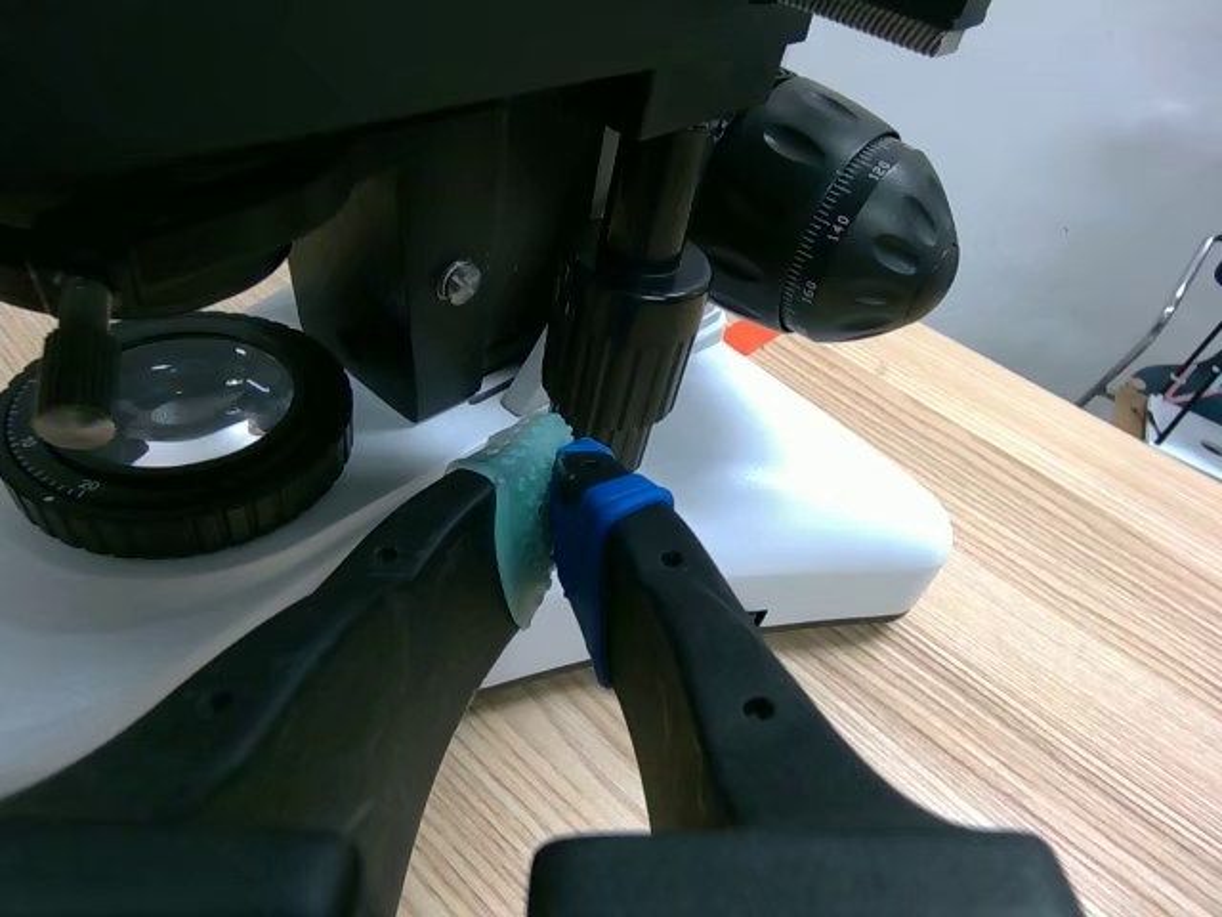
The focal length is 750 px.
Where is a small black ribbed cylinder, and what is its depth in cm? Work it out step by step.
Location: (629, 352)
Opposite edges: (567, 263), (705, 307)
Size in the image = √((705 - 567)² + (307 - 263)²) = 145 px
Actual size ≈ 2.5 cm
Depth = focal length · actual size / size in the image = 750 · 2.5 / 145 = 12.9 cm
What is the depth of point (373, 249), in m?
0.14
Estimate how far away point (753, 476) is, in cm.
21.5
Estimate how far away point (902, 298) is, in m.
0.16
